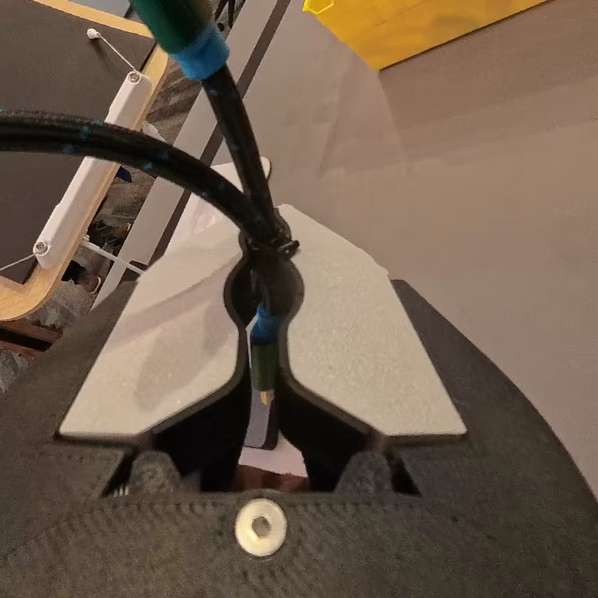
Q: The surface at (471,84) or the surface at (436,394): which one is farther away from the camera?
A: surface at (471,84)
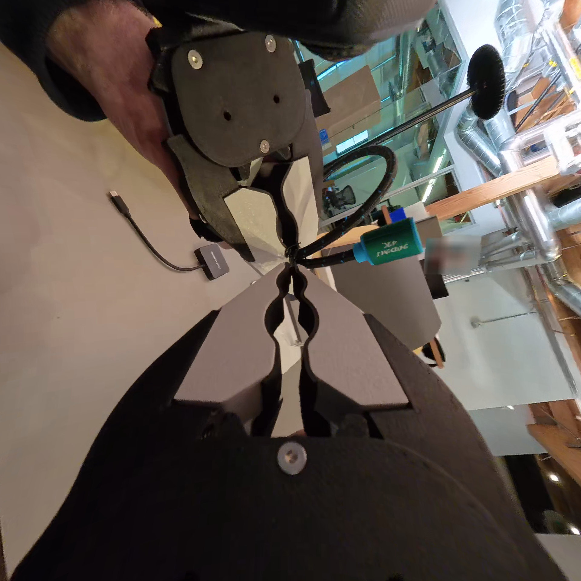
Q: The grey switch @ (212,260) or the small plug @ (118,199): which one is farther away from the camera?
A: grey switch
